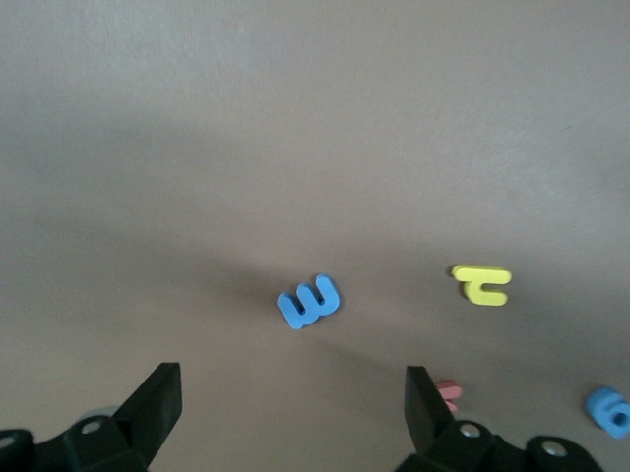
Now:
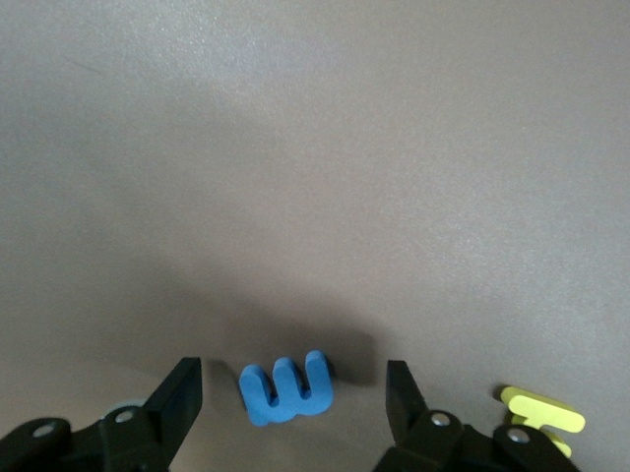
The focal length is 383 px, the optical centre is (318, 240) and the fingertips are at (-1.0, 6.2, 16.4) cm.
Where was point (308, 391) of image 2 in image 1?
[323, 300]
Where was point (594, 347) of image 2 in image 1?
[508, 224]
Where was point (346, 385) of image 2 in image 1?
[347, 289]
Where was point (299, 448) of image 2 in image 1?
[328, 338]
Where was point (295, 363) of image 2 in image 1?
[310, 285]
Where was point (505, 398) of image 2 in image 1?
[454, 272]
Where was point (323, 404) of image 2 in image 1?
[334, 305]
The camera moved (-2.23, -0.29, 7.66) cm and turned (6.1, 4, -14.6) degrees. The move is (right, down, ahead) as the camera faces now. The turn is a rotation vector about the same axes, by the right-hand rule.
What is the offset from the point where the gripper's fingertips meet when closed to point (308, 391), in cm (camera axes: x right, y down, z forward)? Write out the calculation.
Same point in image 1: (323, 300)
Lens distortion: small
Corrected for the turn = (323, 300) rotated by (-6.1, -4, 14.6) degrees = (275, 338)
Parallax in y = 338 - 391 = -53 px
Pixels from centre = 338 - 240 = 98 px
Depth = (focal length * move down - pixels from centre * move ahead) / parallax = (383 * (-0.29) - 98 * 7.66) / (-53) = (-111.07 - 750.68) / (-53) = -861.75 / (-53) = 16.3 cm
Right of the camera = (x - centre x) * depth / focal length = (308 - 318) * 16.3 / 383 = -0.4 cm
Down from the camera = (y - centre y) * depth / focal length = (391 - 240) * 16.3 / 383 = 6.4 cm
Offset = (right, down, depth) - fingertips = (-0.4, 6.4, 16.3) - (-1.0, 6.2, 16.4) = (0.6, 0.2, -0.1) cm
Would the fingertips close on that exact spot? yes
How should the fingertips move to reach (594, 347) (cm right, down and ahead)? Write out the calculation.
Same point in image 1: (508, 224)
Lens distortion: small
Corrected for the turn = (508, 224) rotated by (-6.1, -4, 14.6) degrees = (470, 308)
Parallax in x = 470 - 594 = -124 px
Pixels from centre = 470 - 318 = 152 px
Depth = (focal length * move right - pixels from centre * move ahead) / parallax = (383 * (-2.23) - 152 * 7.66) / (-124) = (-854.09 - 1164.32) / (-124) = -2018.41 / (-124) = 16.3 cm
Right of the camera = (x - centre x) * depth / focal length = (594 - 318) * 16.3 / 383 = 11.7 cm
Down from the camera = (y - centre y) * depth / focal length = (347 - 240) * 16.3 / 383 = 4.6 cm
Offset = (right, down, depth) - fingertips = (11.7, 4.6, 16.3) - (-1.0, 6.2, 16.4) = (12.7, -1.6, -0.1) cm
Would the fingertips close on that exact spot? no
